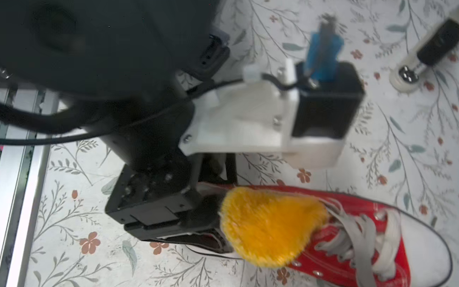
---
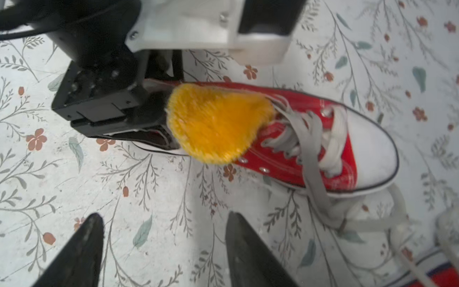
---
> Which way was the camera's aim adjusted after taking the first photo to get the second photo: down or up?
down
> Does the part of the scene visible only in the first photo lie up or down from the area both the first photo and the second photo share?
up
